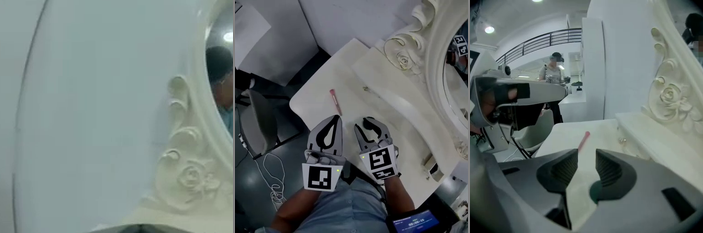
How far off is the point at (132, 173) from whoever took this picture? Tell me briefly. Estimated at 41.8 cm.
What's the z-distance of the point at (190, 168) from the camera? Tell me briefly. Roughly 30.7 cm from the viewpoint.
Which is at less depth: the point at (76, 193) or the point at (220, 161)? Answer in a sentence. The point at (220, 161) is closest.
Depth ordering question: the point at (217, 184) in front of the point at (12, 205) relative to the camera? yep
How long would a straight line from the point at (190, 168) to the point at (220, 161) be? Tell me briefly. Estimated: 6.2 cm.
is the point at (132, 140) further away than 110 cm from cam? nope
